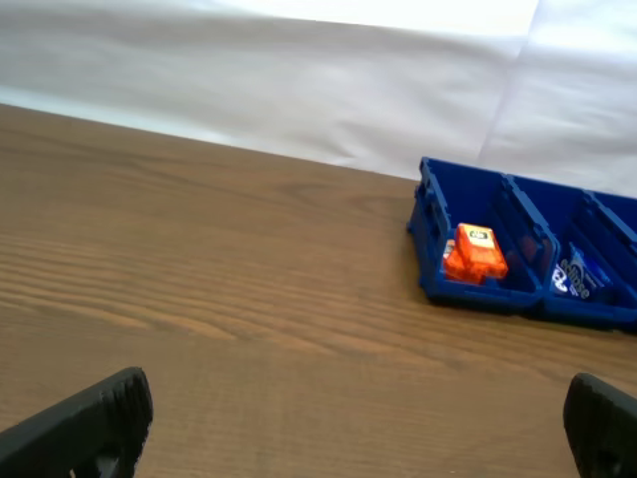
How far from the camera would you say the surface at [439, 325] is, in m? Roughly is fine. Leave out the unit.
0.37
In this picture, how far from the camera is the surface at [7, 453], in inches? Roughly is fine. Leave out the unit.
3
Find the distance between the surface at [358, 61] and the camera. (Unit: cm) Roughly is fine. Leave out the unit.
55
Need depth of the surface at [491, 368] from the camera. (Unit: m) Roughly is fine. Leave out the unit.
0.33
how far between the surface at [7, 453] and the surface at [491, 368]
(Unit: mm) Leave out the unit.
330
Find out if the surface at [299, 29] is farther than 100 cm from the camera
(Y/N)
N.
